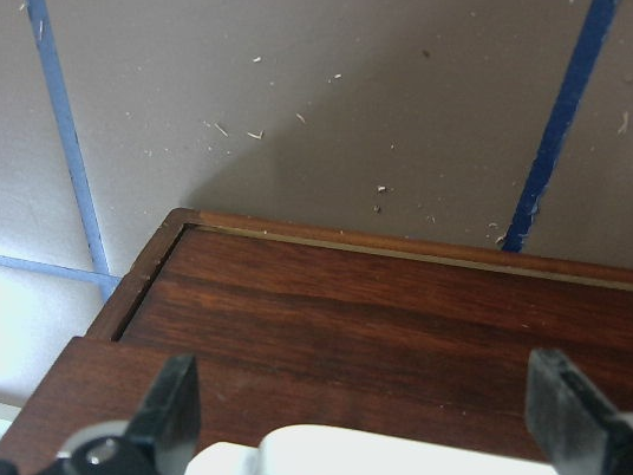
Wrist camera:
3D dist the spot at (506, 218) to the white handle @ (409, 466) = 5.5 inches
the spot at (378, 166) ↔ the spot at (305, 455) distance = 5.5 inches
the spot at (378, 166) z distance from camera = 10.5 inches
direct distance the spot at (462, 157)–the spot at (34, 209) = 9.9 inches
